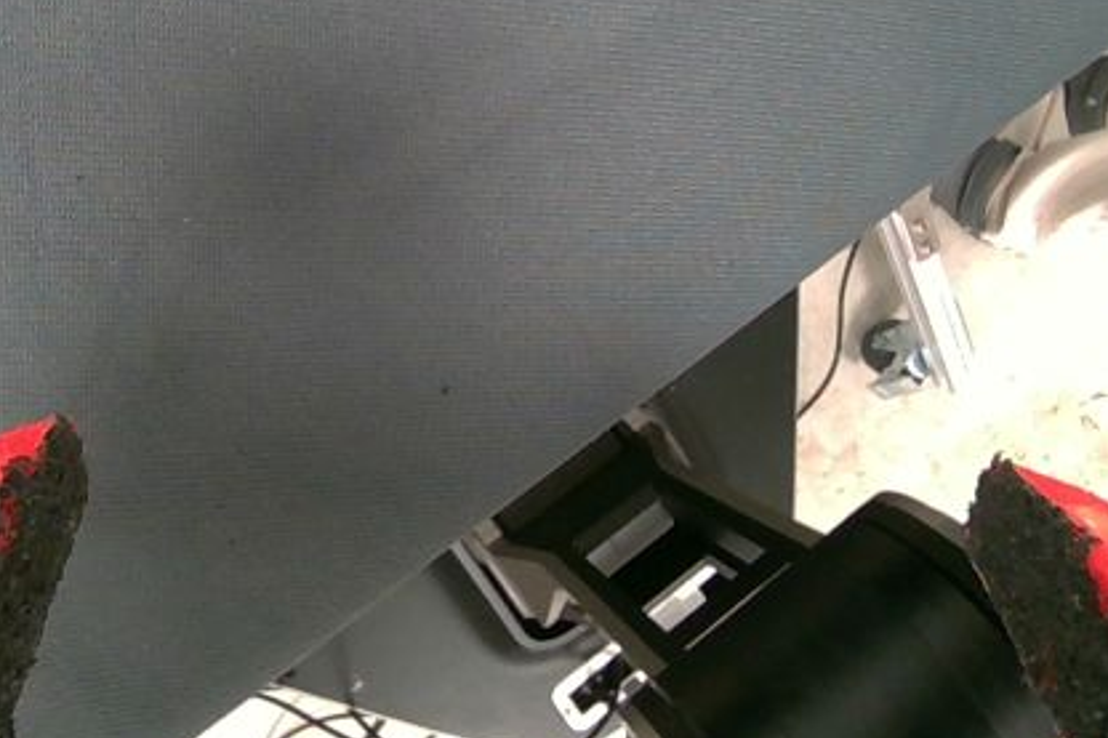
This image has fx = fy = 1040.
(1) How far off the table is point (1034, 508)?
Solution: 10.2 cm
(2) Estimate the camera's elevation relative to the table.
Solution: 16.2 cm
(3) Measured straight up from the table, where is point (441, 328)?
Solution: 0.0 cm
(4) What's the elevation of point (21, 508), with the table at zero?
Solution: 7.8 cm
